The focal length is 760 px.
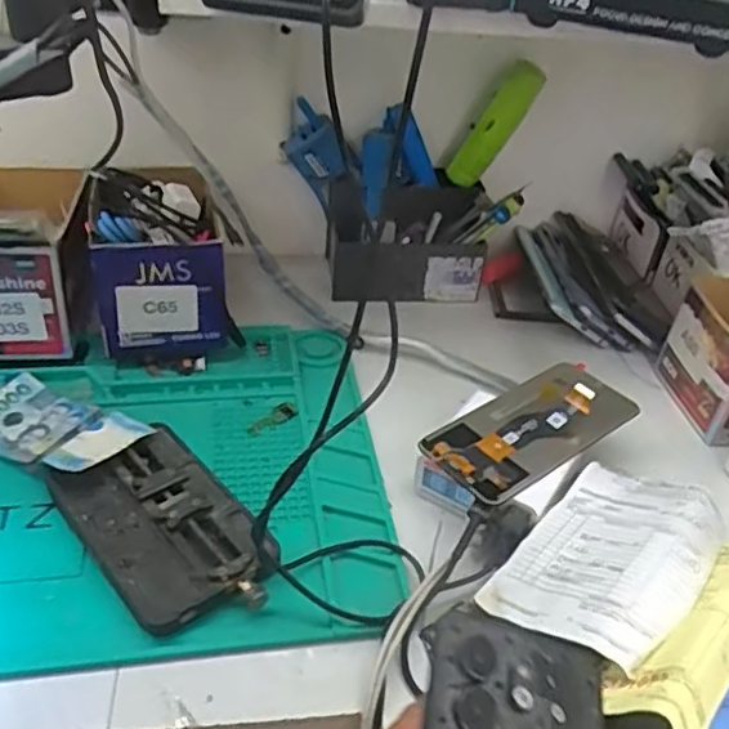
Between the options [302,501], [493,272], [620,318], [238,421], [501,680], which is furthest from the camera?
[493,272]

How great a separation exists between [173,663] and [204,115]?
42.8 cm

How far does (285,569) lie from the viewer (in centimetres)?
44.9

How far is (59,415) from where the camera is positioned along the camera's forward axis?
1.792 ft

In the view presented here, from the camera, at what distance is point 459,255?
2.286ft

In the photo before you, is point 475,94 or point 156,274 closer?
point 156,274

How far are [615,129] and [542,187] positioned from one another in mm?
84

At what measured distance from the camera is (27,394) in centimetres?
55.9

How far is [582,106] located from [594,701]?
541mm

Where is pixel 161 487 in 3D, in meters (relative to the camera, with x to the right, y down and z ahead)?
(-0.129, 0.078, 0.481)

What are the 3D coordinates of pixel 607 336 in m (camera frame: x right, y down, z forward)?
(0.216, -0.025, 0.677)

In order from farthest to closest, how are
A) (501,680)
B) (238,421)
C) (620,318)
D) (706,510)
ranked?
(620,318) → (238,421) → (706,510) → (501,680)

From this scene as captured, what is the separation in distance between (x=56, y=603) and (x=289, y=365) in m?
0.250

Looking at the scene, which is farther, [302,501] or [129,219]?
[129,219]

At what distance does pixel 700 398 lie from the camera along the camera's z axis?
23.66 inches

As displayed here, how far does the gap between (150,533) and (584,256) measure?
19.18 inches

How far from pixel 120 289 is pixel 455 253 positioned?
0.301 m

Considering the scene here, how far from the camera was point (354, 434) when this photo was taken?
0.554 metres

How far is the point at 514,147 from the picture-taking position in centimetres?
69.5

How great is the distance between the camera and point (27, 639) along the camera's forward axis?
413 mm

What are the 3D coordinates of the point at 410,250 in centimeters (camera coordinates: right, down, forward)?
(4.1, -10.3, 68.5)

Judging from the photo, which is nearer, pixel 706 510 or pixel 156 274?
pixel 706 510

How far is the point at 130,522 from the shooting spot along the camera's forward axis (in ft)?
1.533
